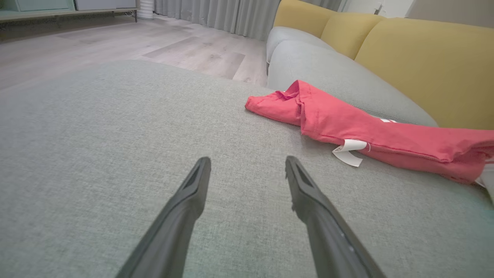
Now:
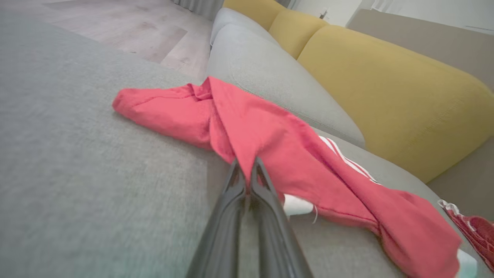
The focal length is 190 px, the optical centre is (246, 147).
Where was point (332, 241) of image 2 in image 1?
[393, 179]
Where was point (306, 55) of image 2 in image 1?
[363, 54]
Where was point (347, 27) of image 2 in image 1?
[407, 16]
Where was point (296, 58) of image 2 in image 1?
[354, 58]
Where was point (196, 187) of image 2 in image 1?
[297, 143]
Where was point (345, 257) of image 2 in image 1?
[404, 188]
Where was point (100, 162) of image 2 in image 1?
[249, 131]
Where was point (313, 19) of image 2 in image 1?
[367, 16]
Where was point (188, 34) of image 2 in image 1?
[246, 57]
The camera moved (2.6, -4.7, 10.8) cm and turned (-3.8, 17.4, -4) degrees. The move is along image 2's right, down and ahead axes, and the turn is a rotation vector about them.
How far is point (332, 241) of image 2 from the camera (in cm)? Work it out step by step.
Same point in image 1: (393, 179)
Lens distortion: small
Corrected for the turn = (393, 179) rotated by (3.8, -17.4, 4) degrees = (314, 169)
Shift in y = 169 - 241 = -72 px
Pixels from centre = 169 - 147 = 22 px
Depth = (focal length * move down - pixels from centre * move ahead) / shift = (190 * (-4.7) - 22 * 10.8) / (-72) = (-893 - 237.6) / (-72) = -1130.6 / (-72) = 15.7 cm
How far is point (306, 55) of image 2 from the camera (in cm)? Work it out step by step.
Same point in image 1: (363, 54)
Lens distortion: small
Corrected for the turn = (363, 54) rotated by (3.8, -17.4, 4) degrees = (302, 57)
Shift in x = 302 - 306 = -4 px, too small to triangulate
Depth by eye: about 135.6 cm
